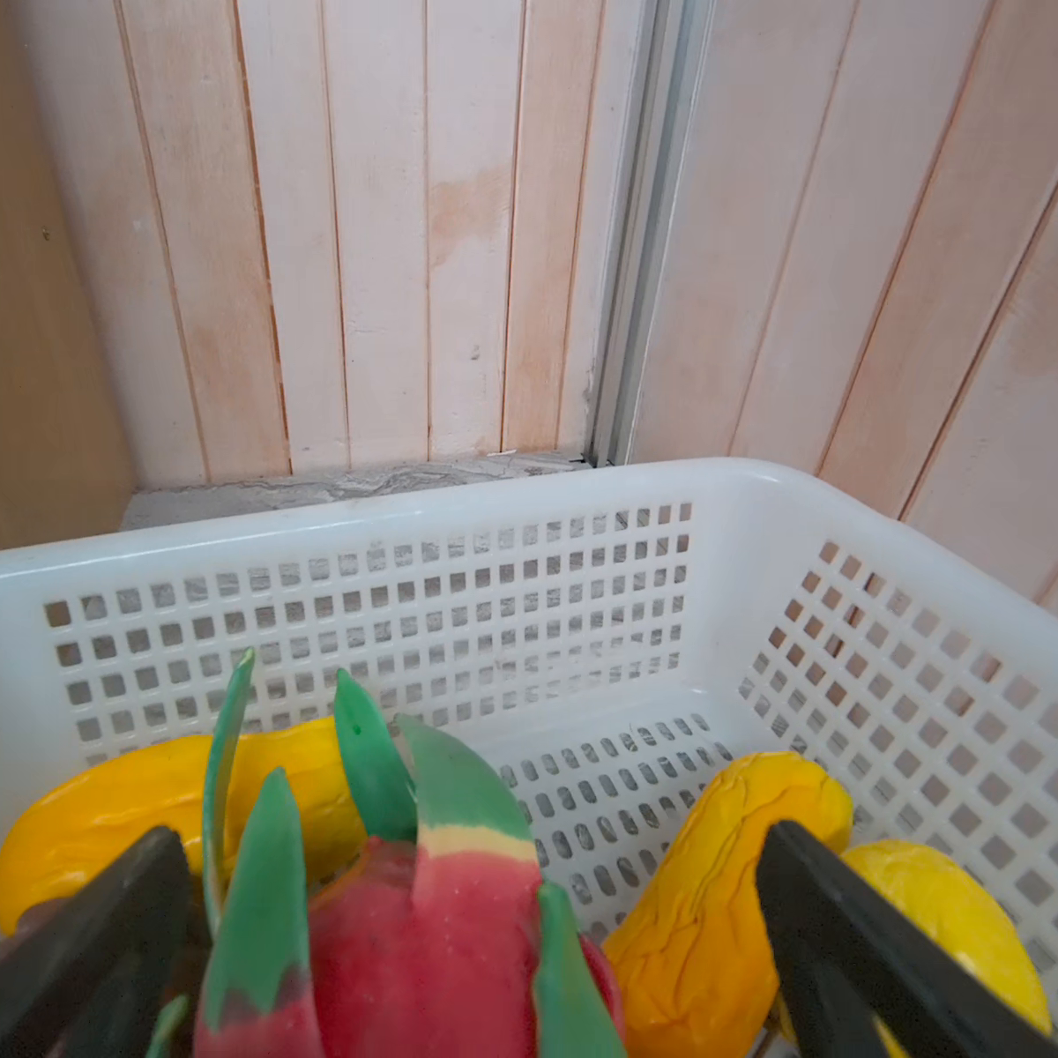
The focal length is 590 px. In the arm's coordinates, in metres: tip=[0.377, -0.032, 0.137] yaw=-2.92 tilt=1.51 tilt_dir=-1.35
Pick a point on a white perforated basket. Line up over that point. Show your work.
White perforated basket: pixel (361, 532)
Going straight down, the gripper lands at: (461, 957)
Gap right in the picture ≈ -0.035 m
Gap up in the picture ≈ 0.125 m
Picture right, in the arm's axes = (cos(yaw), sin(yaw)) = (cos(-2.92), sin(-2.92)) = (-0.976, -0.220)
Picture up, in the arm's axes = (-sin(yaw), cos(yaw)) = (0.220, -0.976)
Move = gap right × picture right + gap up × picture up = -0.035 × (-0.976, -0.220) + 0.125 × (0.220, -0.976) = (0.062, -0.114) m
New position = tip + move = (0.377, -0.032) + (0.062, -0.114) = (0.439, -0.146) m
Distance to move = √(0.062² + (-0.114)²) = 0.130 m
Lined up before moving (within 0.02 m)? 0.130 ≥ 0.02, so no
